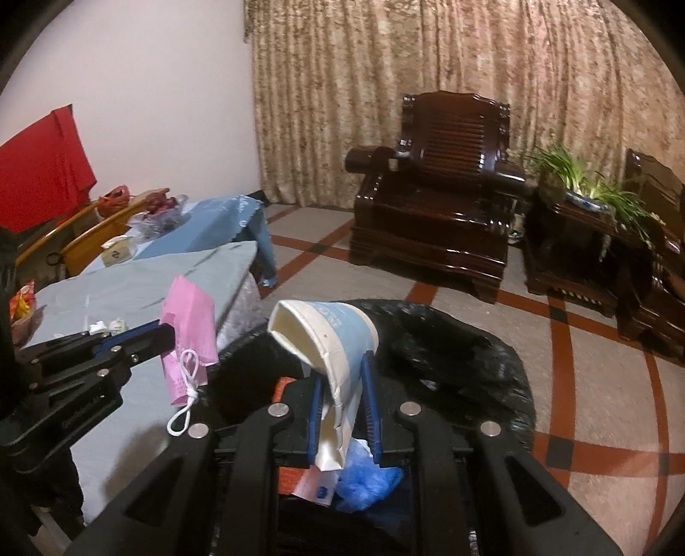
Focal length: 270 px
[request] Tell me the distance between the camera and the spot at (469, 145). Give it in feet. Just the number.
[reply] 4.3
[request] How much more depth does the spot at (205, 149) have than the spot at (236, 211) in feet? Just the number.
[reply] 2.9
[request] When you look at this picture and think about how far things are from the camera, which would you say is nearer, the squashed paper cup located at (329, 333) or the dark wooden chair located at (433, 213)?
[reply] squashed paper cup
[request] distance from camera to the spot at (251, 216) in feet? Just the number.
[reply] 3.4
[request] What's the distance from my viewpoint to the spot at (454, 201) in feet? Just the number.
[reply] 4.2
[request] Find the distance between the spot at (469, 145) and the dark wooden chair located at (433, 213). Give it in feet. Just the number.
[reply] 2.3
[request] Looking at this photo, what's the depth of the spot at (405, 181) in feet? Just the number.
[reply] 5.1
